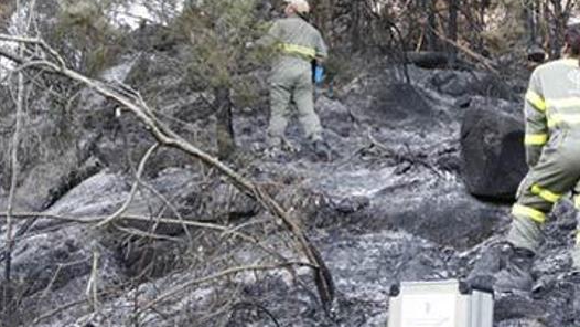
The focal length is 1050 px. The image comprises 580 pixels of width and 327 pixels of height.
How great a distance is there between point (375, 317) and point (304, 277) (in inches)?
30.0

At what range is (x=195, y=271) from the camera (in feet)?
19.5

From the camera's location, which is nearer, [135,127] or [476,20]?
[135,127]

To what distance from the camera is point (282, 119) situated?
980 cm

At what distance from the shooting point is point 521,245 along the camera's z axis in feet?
18.6

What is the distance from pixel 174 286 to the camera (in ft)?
18.6

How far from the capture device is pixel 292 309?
6487 millimetres

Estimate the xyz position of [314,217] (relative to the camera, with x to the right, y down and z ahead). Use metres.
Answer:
(0.18, 0.39, 7.79)

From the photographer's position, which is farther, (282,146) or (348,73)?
(348,73)

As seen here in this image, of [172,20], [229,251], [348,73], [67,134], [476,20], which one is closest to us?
[229,251]

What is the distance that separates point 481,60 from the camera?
1292 cm

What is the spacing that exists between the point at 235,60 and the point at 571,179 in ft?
13.1

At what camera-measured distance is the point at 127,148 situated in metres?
6.33

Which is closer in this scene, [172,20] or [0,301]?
[0,301]

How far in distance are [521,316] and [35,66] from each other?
9.59 feet

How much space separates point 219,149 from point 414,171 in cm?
165

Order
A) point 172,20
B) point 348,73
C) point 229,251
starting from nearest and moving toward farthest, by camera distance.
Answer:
point 229,251, point 172,20, point 348,73

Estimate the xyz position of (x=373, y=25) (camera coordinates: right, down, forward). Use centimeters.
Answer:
(101, -166, 1267)

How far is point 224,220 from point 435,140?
4807 mm

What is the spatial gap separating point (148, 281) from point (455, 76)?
813 centimetres

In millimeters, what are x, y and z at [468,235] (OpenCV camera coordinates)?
(1274, 516, 7535)

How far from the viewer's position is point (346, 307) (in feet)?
20.8

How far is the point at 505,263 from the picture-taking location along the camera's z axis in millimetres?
5837
